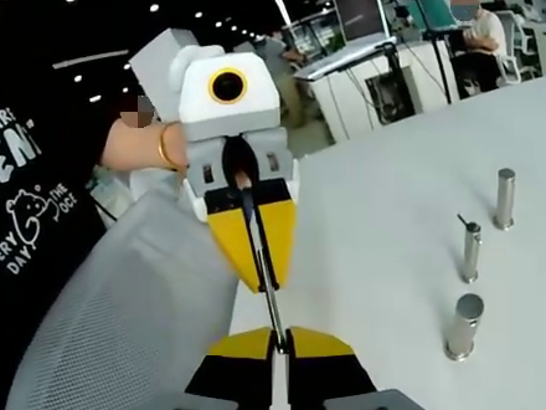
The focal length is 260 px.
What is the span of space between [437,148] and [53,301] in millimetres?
578

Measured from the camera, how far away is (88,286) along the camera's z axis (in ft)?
0.723

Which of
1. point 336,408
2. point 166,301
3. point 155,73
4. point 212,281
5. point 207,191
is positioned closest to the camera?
point 336,408

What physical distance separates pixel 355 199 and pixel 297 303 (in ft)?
0.603

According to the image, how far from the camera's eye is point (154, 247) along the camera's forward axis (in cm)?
31.7

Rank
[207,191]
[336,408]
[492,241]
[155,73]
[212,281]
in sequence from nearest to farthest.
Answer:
[336,408], [207,191], [492,241], [212,281], [155,73]

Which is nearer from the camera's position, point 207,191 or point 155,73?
point 207,191

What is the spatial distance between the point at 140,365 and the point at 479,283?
342 millimetres

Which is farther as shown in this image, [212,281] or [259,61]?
[212,281]

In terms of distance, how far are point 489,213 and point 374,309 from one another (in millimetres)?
180

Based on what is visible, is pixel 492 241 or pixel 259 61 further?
pixel 492 241

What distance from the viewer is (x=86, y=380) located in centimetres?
15.3

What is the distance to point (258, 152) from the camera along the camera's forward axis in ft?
0.620

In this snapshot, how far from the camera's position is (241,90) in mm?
173

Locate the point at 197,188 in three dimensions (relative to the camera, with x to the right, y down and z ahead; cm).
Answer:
(-4.8, -1.1, 16.4)

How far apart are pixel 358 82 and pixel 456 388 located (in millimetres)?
1954

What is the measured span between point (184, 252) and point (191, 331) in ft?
0.363

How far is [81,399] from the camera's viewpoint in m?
0.136

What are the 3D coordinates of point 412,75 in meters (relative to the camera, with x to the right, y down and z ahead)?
(1.080, -1.004, 1.642)

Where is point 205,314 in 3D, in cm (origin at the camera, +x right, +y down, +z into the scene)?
(-8.7, 14.2, 31.2)

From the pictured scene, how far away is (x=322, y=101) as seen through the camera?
187.2 centimetres

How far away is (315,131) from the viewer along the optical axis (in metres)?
3.079

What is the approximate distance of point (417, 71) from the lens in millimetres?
1610
